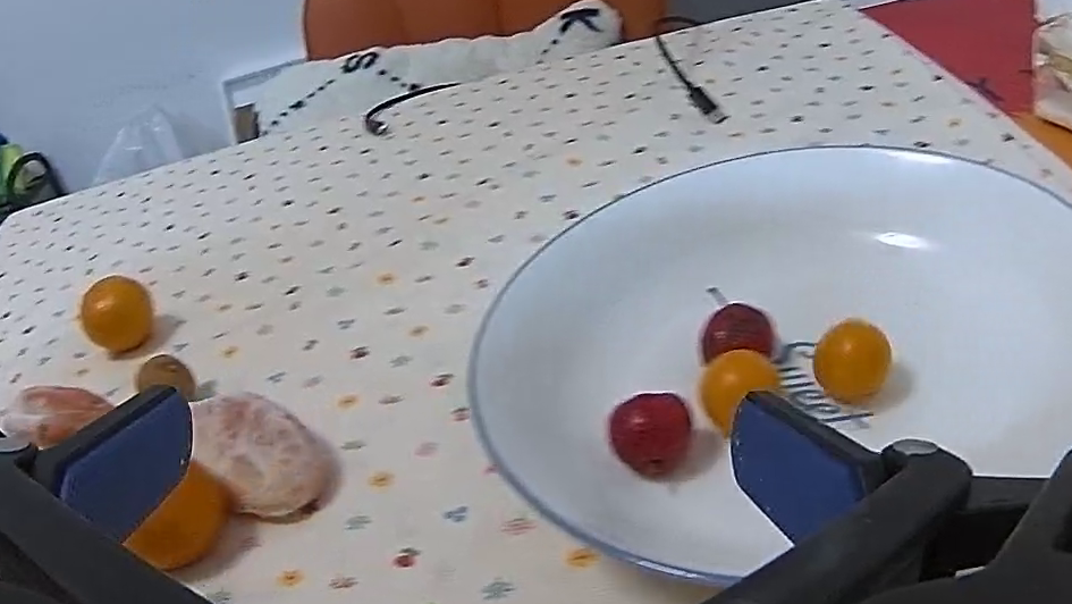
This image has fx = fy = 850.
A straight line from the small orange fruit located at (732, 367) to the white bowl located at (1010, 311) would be 0.099 meters long.
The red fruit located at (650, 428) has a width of 0.023 meters.
